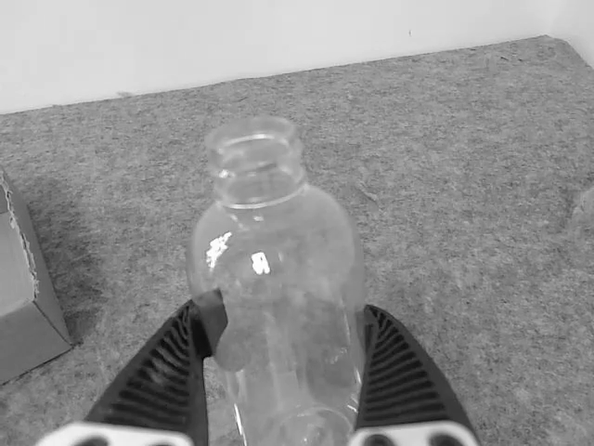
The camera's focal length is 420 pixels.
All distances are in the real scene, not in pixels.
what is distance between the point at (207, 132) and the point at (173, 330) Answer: 331 mm.
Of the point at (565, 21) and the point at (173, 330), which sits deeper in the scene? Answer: The point at (565, 21).
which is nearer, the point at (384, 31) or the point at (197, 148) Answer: The point at (197, 148).
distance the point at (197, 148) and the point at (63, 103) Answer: 174 mm.
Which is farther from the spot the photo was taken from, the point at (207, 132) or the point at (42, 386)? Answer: The point at (207, 132).
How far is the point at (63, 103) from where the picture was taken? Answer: 447 mm.
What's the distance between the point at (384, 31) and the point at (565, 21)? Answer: 247 mm.
